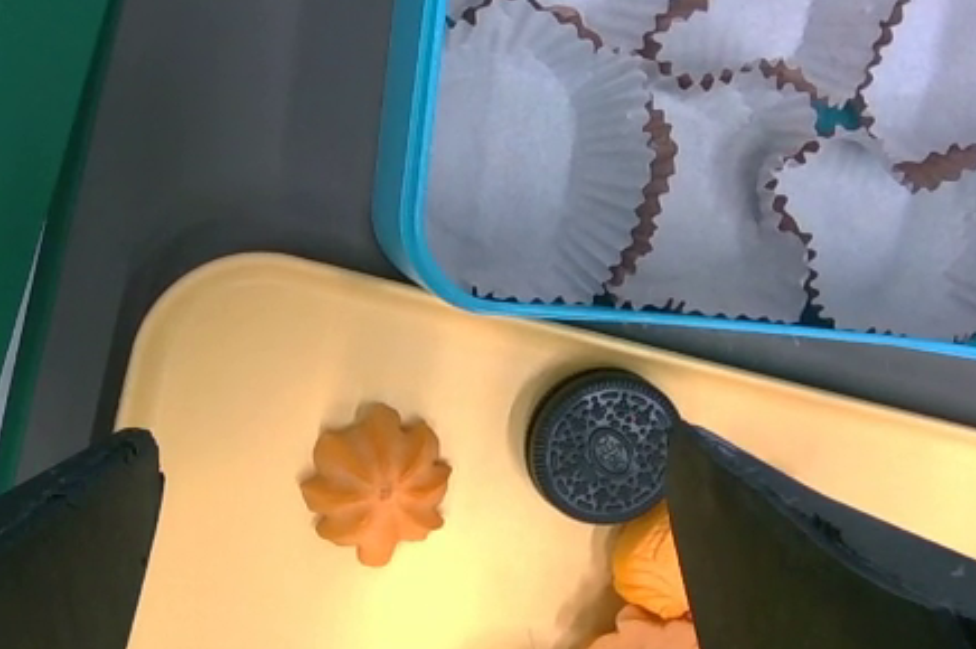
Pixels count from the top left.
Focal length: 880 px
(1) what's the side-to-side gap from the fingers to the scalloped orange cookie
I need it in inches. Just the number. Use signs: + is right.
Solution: -0.4
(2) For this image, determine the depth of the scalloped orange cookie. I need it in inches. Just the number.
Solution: 9.6
